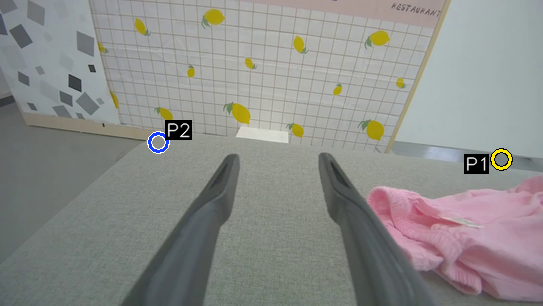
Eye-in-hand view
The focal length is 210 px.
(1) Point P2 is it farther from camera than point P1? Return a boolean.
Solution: False
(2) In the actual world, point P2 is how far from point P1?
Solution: 171.8 centimetres.
